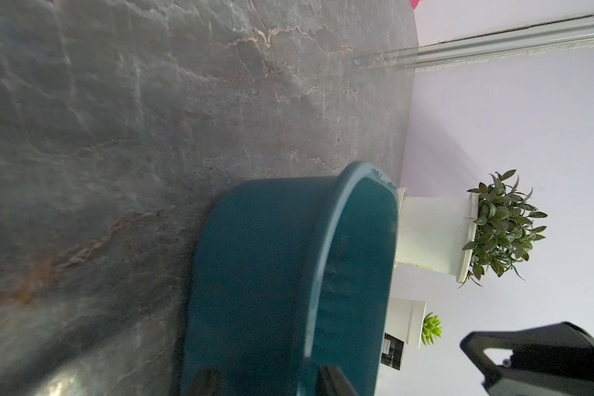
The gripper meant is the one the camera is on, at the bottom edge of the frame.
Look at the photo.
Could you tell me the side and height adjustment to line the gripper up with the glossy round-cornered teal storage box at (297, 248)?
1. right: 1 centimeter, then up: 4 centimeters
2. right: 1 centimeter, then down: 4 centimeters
1
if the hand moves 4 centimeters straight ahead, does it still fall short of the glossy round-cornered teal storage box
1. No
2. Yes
1
